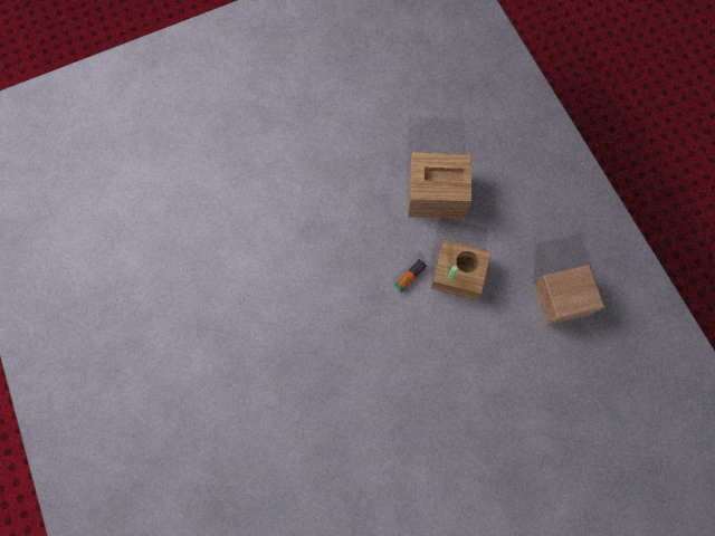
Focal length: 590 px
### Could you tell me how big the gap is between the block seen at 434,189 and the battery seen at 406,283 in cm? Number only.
6.2

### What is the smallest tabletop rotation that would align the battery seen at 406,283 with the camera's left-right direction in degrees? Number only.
47

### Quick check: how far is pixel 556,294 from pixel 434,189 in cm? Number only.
20.0

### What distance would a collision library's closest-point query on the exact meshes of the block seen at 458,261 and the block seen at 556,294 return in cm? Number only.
6.7

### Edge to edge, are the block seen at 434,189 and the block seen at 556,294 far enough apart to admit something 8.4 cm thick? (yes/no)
yes

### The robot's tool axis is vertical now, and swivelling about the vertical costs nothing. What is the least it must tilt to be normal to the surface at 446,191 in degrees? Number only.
0

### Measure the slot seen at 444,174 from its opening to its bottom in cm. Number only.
1.2

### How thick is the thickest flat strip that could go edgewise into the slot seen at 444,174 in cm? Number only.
1.8

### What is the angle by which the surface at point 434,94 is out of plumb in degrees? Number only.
90

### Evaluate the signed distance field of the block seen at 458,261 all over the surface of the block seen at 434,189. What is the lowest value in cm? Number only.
4.4

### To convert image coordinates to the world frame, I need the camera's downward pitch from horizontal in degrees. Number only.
74

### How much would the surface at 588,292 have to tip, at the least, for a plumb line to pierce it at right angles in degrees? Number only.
0

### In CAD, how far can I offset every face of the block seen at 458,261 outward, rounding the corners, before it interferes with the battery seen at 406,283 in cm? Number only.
1.3

